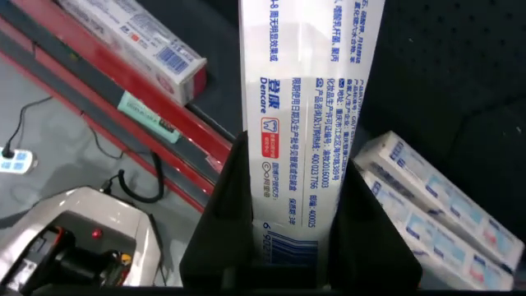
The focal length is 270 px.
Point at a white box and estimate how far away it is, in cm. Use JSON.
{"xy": [388, 157], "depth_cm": 31.6}
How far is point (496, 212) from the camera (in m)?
0.398
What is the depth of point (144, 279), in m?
0.926
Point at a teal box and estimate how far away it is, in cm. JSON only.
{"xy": [132, 107], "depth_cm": 70.8}
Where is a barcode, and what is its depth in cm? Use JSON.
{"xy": [167, 56], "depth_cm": 27.9}
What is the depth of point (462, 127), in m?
0.424
